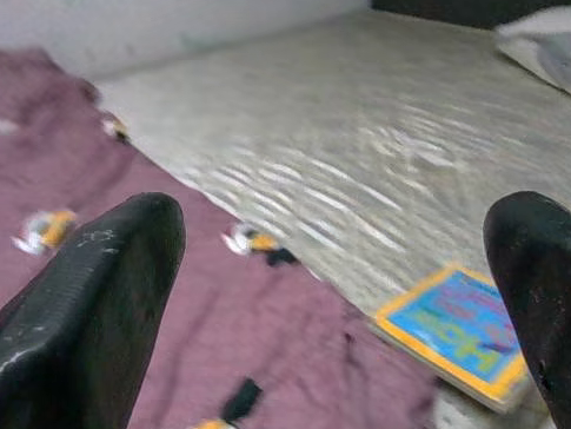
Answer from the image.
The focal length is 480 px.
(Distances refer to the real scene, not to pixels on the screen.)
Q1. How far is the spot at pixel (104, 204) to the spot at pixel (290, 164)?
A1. roughly 32.3 cm

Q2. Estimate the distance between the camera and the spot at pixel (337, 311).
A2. roughly 54.9 cm

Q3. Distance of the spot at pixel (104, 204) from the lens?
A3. roughly 76.8 cm

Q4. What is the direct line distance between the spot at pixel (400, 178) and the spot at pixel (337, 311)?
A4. roughly 34.3 cm

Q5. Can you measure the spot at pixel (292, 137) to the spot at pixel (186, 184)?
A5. roughly 24.7 cm

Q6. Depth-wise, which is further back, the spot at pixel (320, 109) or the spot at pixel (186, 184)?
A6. the spot at pixel (320, 109)

